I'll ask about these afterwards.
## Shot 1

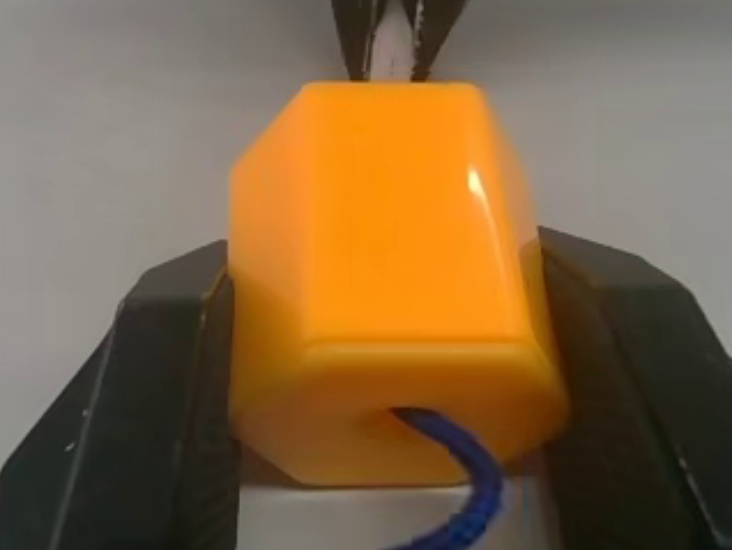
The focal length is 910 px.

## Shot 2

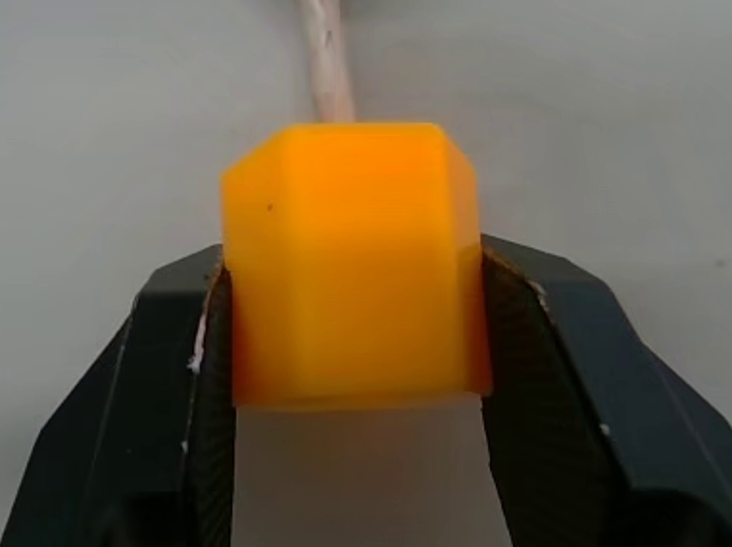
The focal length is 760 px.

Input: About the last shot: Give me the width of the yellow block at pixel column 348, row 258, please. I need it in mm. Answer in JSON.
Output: {"result_mm": 28}
